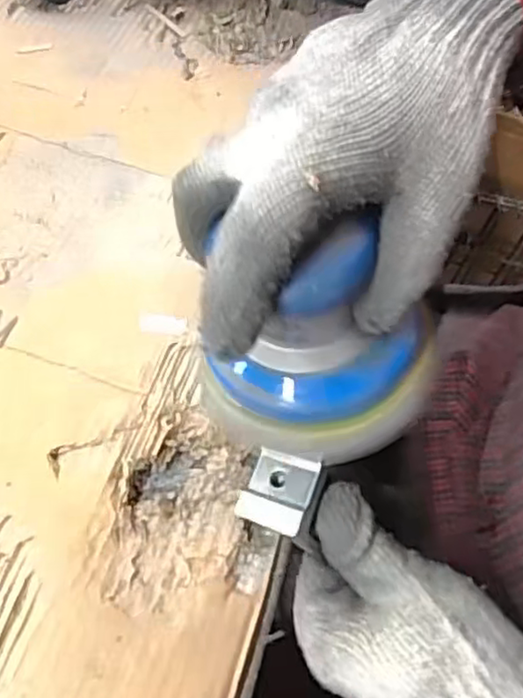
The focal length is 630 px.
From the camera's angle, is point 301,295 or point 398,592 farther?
point 398,592

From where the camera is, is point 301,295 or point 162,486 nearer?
point 301,295

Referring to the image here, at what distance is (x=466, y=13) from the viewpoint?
0.227 metres

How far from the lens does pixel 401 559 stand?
0.325 m

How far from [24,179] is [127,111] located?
8.8cm

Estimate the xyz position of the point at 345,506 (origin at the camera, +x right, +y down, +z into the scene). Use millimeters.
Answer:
(40, 71, 324)

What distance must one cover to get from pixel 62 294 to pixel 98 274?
0.023 metres

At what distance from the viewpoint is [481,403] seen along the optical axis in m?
0.451

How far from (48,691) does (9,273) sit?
202 millimetres

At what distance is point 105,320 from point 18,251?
0.232 ft

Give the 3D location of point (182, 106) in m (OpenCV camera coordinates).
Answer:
(-0.057, -0.173, 0.423)

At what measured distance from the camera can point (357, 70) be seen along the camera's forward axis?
0.731 feet

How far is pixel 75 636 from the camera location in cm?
29.7

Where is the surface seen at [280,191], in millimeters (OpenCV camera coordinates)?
(7, -56, 213)

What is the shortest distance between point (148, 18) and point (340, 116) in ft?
1.051

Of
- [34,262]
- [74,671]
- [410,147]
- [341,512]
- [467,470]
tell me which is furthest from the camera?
[467,470]

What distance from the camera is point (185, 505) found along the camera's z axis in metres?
0.322

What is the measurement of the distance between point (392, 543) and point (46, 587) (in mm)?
160

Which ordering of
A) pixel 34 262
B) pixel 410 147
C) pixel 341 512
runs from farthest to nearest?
1. pixel 34 262
2. pixel 341 512
3. pixel 410 147

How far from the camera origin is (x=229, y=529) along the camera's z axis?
1.045 feet

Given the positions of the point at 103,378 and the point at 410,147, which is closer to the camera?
the point at 410,147

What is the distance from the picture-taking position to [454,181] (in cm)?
22.9

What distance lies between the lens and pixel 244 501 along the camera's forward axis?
0.315 m
